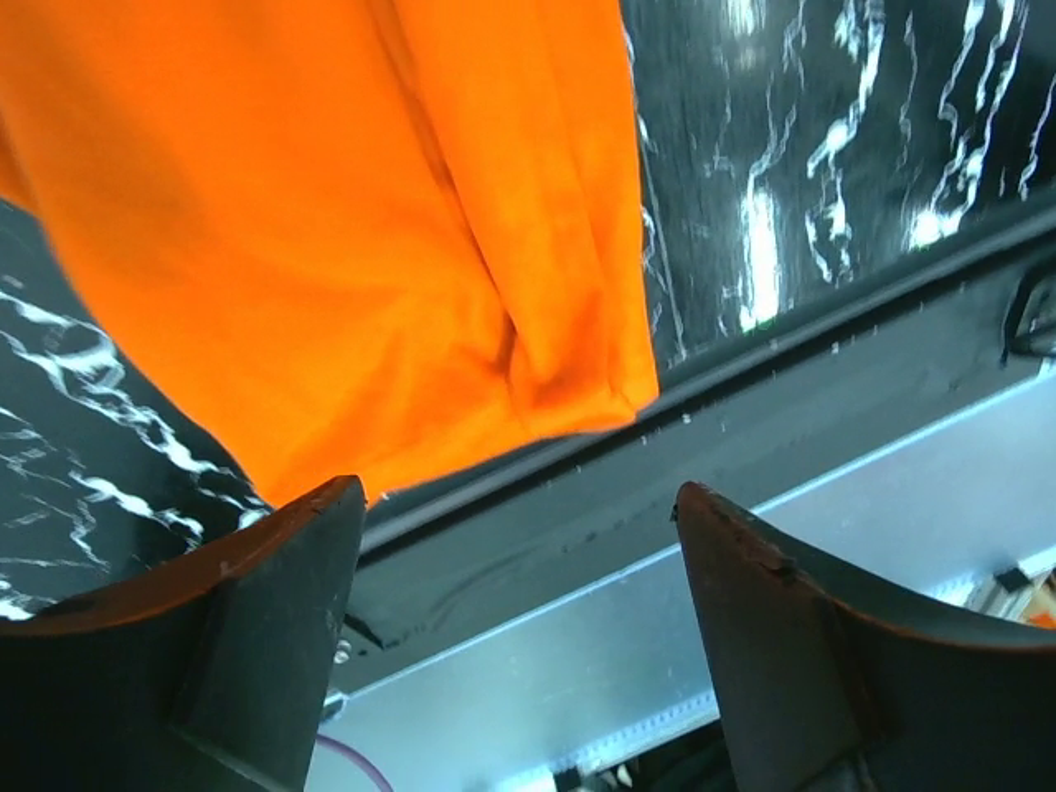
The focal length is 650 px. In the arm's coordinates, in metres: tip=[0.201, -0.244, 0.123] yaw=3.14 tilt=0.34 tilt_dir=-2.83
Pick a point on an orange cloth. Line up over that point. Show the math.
Orange cloth: at (350, 221)
Going straight down, the gripper lands at: (430, 260)
Gap right in the image: about -0.024 m
Gap up in the image: about 0.017 m
Image right, in the arm's axes = (cos(yaw), sin(yaw)) = (cos(3.14), sin(3.14)) = (-1.000, 0.002)
Image up, in the arm's axes = (-sin(yaw), cos(yaw)) = (-0.002, -1.000)
Move = gap right * image right + gap up * image up = -0.024 * (-1.000, 0.002) + 0.017 * (-0.002, -1.000) = (0.024, -0.017) m
New position = tip + move = (0.201, -0.244) + (0.024, -0.017) = (0.225, -0.261) m
Length of the move = sqrt(0.024^2 + (-0.017)^2) = 0.029 m
Lined up to begin with (within 0.02 m)? 0.029 >= 0.02, so no
